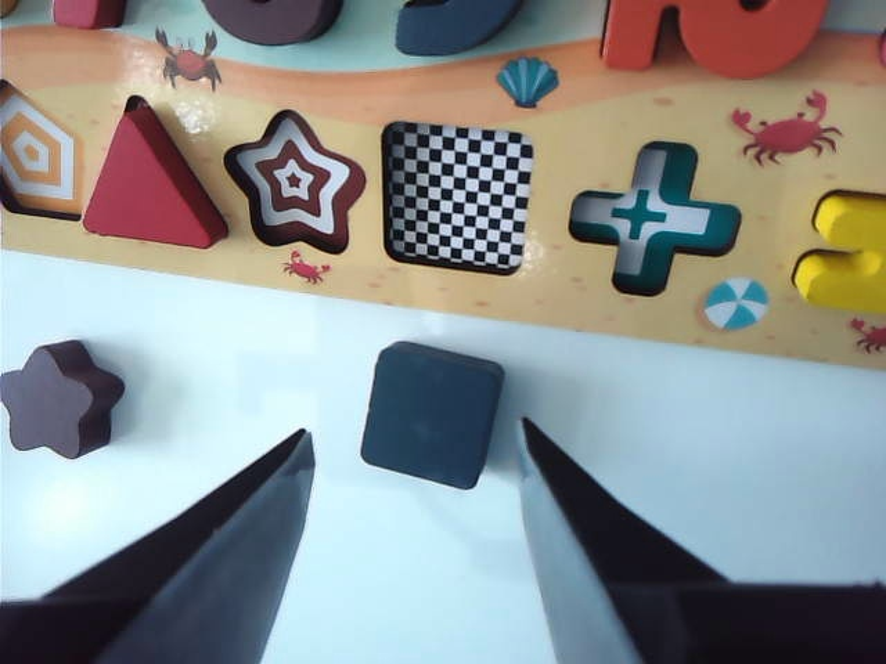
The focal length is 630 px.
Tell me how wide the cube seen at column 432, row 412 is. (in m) Approximately 0.032 m
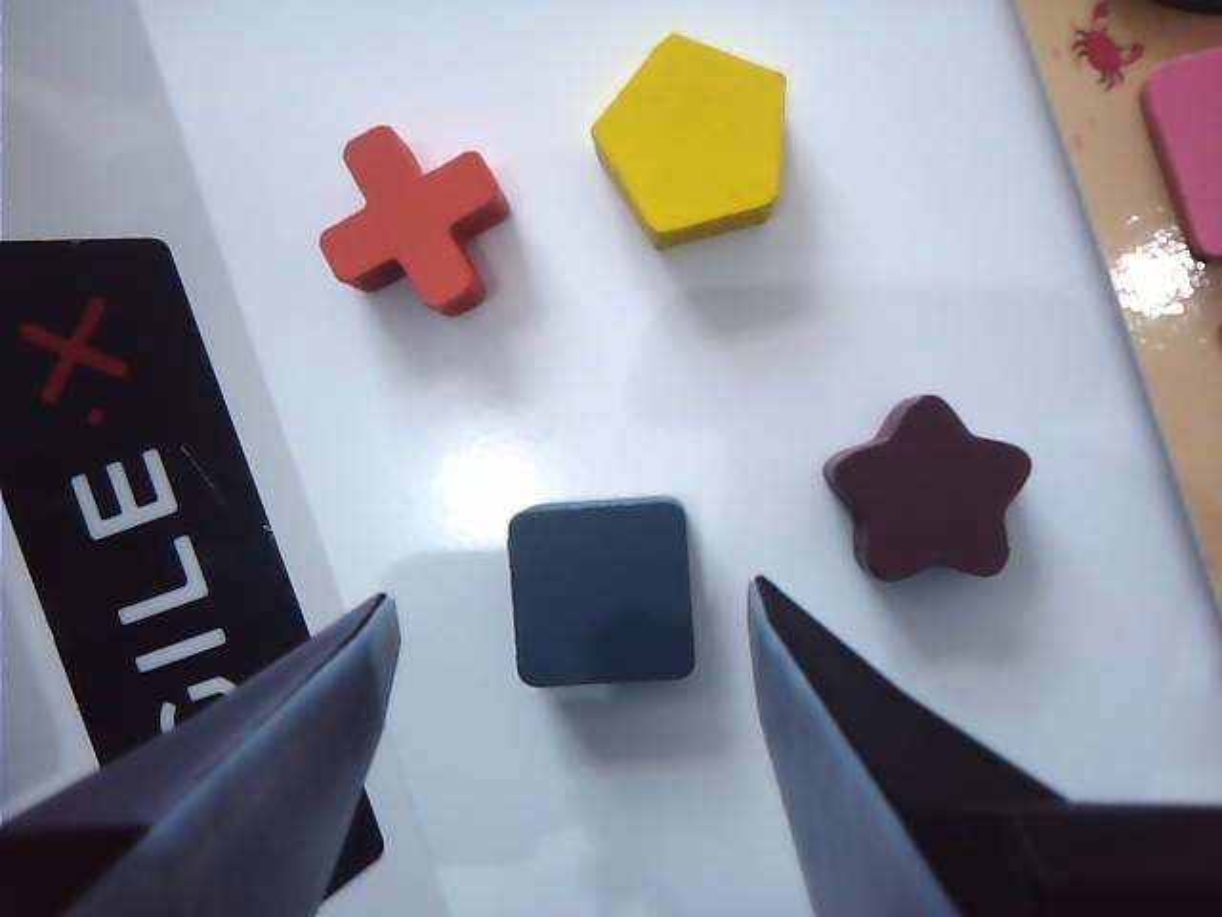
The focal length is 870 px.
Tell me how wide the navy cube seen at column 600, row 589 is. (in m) Approximately 0.033 m
